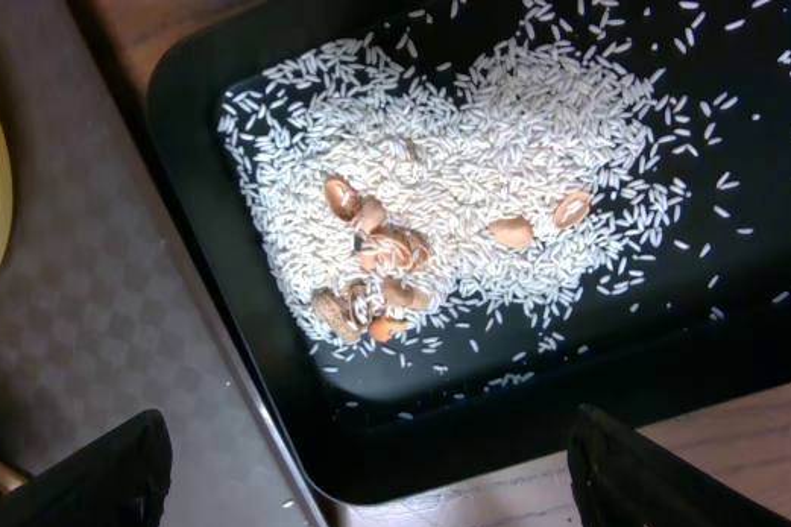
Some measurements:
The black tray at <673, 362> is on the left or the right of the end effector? Right.
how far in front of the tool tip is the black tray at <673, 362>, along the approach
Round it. Approximately 10 cm.
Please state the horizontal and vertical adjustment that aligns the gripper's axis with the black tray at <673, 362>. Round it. 13 cm to the right, then 5 cm down.
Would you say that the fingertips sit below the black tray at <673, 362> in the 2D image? Yes.
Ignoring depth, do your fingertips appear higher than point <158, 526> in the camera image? Yes.
